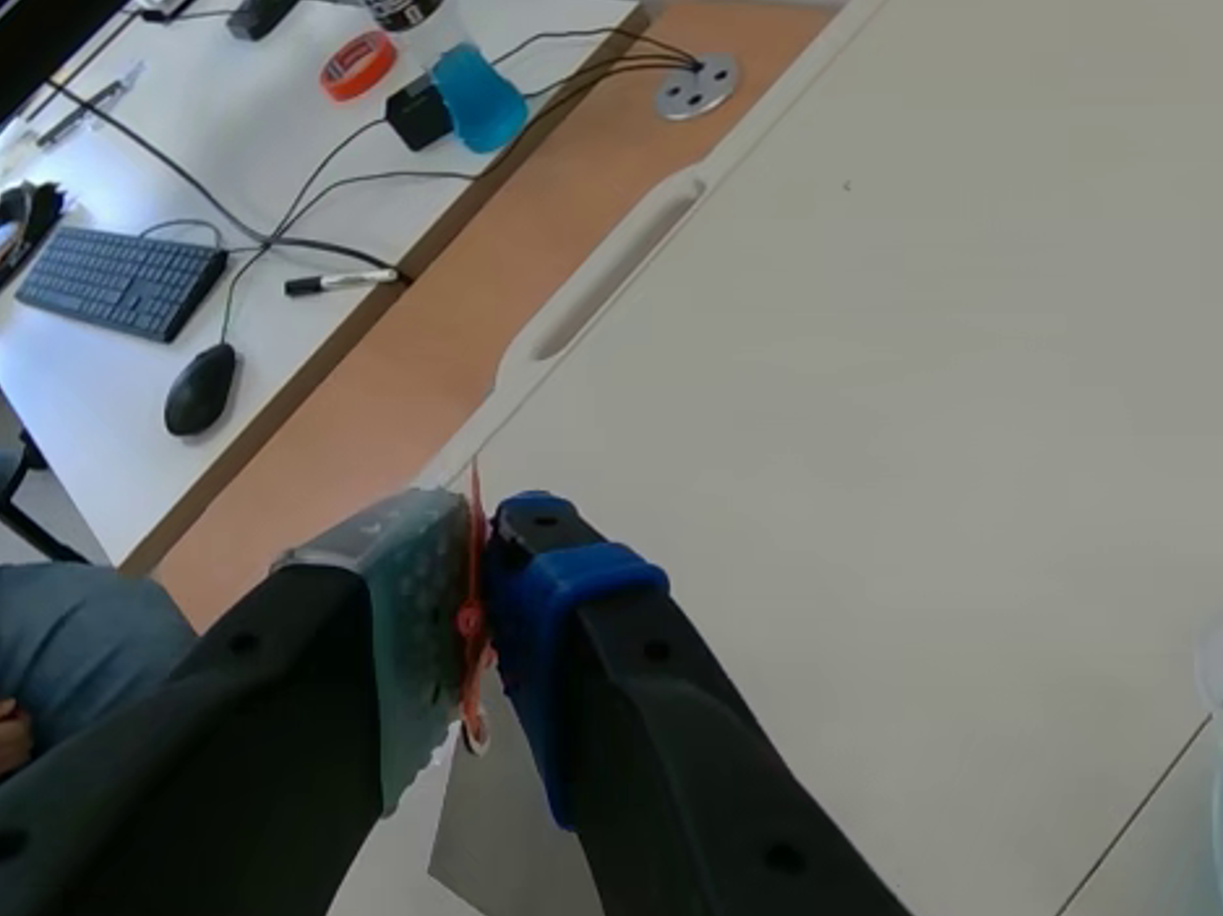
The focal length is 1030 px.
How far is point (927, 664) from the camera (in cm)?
27.6
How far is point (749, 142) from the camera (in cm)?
42.1
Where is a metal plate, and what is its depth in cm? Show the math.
Pixel: (687, 95)
Endpoints: (658, 113), (737, 62)
Span in pixels = sqrt((737 - 658)^2 + (113 - 62)^2) = 94 px
Actual span: about 7.5 cm
Depth = focal length * actual span / span in pixels = 1030 * 7.5 / 94 = 82.2 cm
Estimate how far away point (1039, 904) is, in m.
0.234
